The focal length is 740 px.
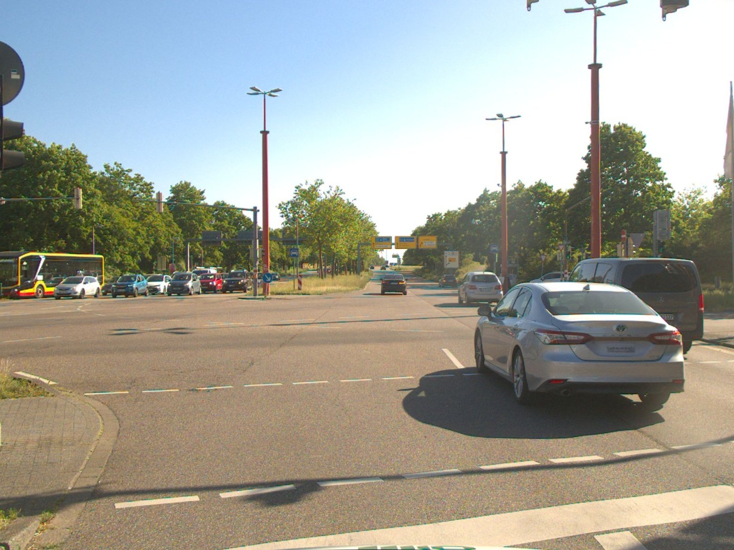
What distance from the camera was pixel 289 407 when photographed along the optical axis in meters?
8.77

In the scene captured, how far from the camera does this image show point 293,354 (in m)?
14.1

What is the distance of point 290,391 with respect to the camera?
392 inches

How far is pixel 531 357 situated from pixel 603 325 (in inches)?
41.1

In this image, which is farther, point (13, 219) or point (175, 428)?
point (13, 219)

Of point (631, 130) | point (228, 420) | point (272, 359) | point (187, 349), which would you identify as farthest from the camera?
point (631, 130)

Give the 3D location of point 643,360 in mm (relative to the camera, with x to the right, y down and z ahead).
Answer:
(2927, 865, 7811)

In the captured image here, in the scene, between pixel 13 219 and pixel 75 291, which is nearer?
pixel 75 291

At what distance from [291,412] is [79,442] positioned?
2.37 m

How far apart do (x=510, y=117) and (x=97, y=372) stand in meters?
47.4

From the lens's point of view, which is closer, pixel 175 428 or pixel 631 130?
pixel 175 428

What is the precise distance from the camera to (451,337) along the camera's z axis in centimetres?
1828

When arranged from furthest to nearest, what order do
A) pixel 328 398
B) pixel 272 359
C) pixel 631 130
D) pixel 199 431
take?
pixel 631 130
pixel 272 359
pixel 328 398
pixel 199 431

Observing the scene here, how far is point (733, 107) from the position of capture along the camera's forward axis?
114 feet

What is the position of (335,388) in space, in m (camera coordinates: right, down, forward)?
(-0.43, 1.48, 10.17)

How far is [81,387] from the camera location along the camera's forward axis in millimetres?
10319

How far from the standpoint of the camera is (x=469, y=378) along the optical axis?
36.7 ft

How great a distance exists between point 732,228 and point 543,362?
101ft

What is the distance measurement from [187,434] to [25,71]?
3.59 meters

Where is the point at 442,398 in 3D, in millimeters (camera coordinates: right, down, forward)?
(973, 1509, 9493)

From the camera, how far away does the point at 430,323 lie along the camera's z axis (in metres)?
22.4

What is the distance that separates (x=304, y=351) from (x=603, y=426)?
7806 mm

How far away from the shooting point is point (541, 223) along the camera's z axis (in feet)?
243
